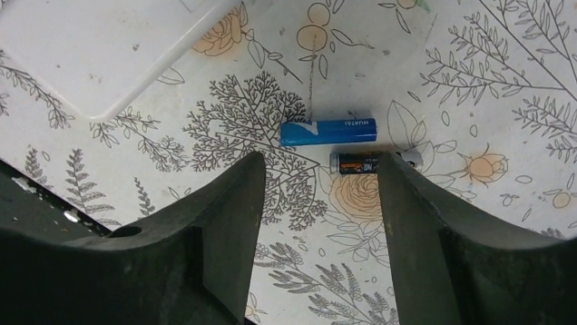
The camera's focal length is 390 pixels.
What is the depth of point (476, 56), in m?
0.170
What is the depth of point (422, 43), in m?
0.167
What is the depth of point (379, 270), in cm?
21.1
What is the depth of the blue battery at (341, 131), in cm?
16.9
